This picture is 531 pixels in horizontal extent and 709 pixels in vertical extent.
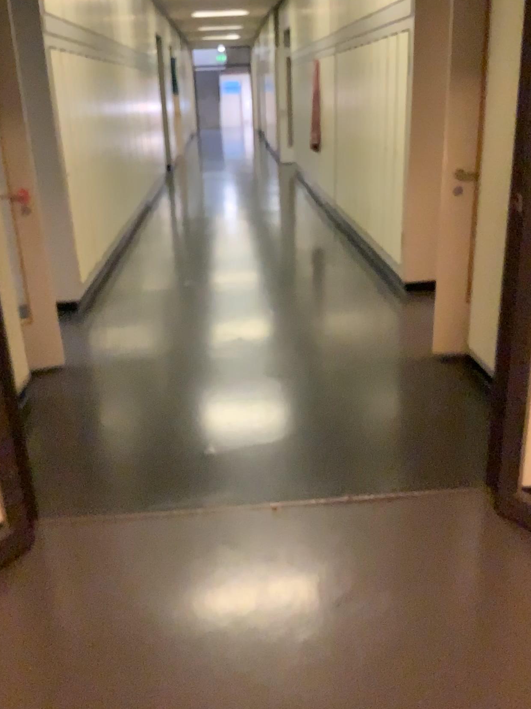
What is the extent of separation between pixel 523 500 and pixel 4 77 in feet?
9.95

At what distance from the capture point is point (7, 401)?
239 cm

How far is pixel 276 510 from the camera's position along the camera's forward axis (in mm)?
2586

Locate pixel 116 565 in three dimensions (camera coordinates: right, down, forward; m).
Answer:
(-0.50, 0.70, 2.32)

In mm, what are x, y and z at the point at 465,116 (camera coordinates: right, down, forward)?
(1032, -1227, 3546)

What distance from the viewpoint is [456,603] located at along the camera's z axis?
2.09m

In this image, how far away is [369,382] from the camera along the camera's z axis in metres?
3.65

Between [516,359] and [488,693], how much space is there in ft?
3.24

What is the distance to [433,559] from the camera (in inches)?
90.0

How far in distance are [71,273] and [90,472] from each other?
2293 mm

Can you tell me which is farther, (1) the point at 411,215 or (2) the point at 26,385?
(1) the point at 411,215

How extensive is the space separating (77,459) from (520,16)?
8.37 ft

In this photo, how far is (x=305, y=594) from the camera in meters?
2.15

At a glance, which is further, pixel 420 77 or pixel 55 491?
pixel 420 77

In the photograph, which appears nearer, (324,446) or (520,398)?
(520,398)

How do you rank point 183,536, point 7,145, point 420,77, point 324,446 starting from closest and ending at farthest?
point 183,536 → point 324,446 → point 7,145 → point 420,77

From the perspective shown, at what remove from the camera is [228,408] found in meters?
3.41

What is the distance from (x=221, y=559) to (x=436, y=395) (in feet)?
5.26

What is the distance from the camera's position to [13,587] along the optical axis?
2.23 meters

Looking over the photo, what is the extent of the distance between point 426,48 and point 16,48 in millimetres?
2581

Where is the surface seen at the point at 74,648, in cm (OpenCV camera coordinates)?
(-54, 84, 198)

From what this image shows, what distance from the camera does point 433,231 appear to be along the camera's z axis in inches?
187

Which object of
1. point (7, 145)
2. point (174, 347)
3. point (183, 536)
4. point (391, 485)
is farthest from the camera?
point (174, 347)
